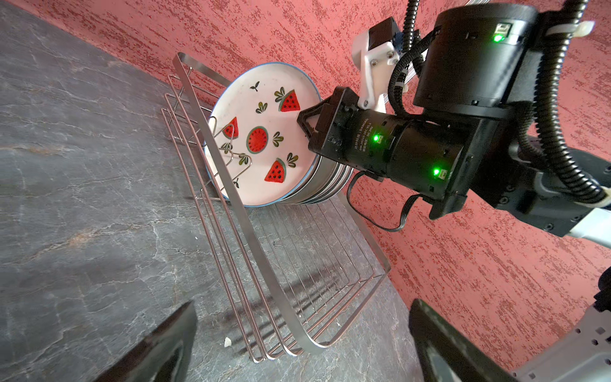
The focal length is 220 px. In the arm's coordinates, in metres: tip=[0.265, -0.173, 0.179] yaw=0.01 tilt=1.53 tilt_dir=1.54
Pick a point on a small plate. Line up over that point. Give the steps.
Small plate: at (259, 137)
Going straight down, the gripper lands: below the picture
Gap right in the picture ~ -0.037 m
Gap up in the picture ~ 0.289 m
Picture right, in the arm's axes = (cos(yaw), sin(yaw)) = (cos(0.01), sin(0.01)) = (1.000, 0.010)
Picture up, in the arm's axes = (-sin(yaw), cos(yaw)) = (-0.010, 1.000)
Move = gap right * picture right + gap up * picture up = -0.037 * (1.000, 0.010) + 0.289 * (-0.010, 1.000) = (-0.040, 0.289) m
Goal = tip + move = (0.265, -0.173) + (-0.040, 0.289) = (0.225, 0.116) m
Length of the move = sqrt((-0.040)**2 + 0.289**2) = 0.292 m
Lined up to begin with (within 0.02 m)? 0.292 >= 0.02, so no
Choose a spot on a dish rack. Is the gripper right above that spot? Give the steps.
Dish rack: at (302, 261)
Going straight down, the gripper lands: below the picture
Gap right in the picture ~ 0.158 m
Gap up in the picture ~ 0.236 m
Picture right, in the arm's axes = (cos(yaw), sin(yaw)) = (cos(0.01), sin(0.01)) = (1.000, 0.010)
Picture up, in the arm's axes = (-sin(yaw), cos(yaw)) = (-0.010, 1.000)
Move = gap right * picture right + gap up * picture up = 0.158 * (1.000, 0.010) + 0.236 * (-0.010, 1.000) = (0.156, 0.238) m
Goal = tip + move = (0.265, -0.173) + (0.156, 0.238) = (0.421, 0.065) m
Length of the move = sqrt(0.156**2 + 0.238**2) = 0.285 m
Lined up (within 0.02 m)? 0.285 >= 0.02, so no
